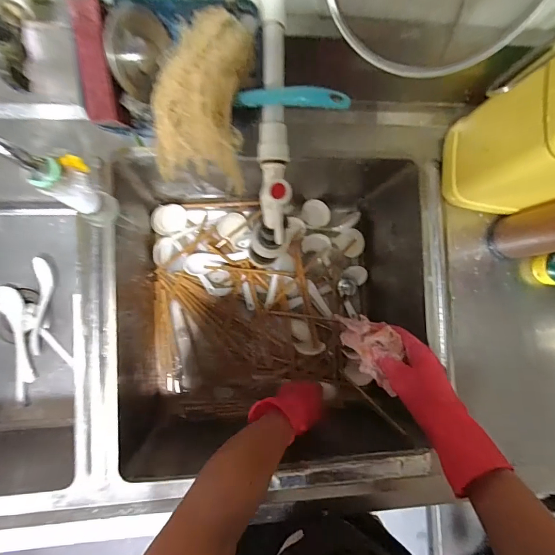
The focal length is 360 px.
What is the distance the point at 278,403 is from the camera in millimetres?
562

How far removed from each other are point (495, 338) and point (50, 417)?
0.889m

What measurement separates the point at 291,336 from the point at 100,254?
0.413 metres

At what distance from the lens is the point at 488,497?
375mm

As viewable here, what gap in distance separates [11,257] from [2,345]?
20.0 cm

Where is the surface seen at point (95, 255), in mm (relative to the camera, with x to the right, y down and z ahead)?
(-254, -30, 509)

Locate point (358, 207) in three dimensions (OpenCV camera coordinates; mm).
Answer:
(181, -156, 811)

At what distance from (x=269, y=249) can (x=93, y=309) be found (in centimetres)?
27.0

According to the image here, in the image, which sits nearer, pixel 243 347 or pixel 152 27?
pixel 152 27

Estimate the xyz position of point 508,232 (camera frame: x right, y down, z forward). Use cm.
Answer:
(34.2, -6.6, 53.5)

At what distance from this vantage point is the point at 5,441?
2.464 feet

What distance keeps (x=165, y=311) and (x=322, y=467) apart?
0.434 meters

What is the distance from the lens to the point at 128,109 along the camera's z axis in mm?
385

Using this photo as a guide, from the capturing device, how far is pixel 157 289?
2.466 ft

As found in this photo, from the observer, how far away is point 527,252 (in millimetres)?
507

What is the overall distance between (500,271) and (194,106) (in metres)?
0.502

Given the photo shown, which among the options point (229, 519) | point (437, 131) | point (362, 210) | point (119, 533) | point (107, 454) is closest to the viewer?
point (229, 519)

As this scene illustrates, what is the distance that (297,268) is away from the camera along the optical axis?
801 millimetres

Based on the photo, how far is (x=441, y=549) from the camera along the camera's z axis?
3.842 ft

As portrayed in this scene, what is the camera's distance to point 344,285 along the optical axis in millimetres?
809

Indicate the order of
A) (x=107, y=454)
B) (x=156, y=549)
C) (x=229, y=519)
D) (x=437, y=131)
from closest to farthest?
(x=156, y=549) < (x=229, y=519) < (x=107, y=454) < (x=437, y=131)

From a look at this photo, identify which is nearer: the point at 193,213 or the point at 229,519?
the point at 229,519

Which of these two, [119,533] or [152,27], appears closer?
[152,27]
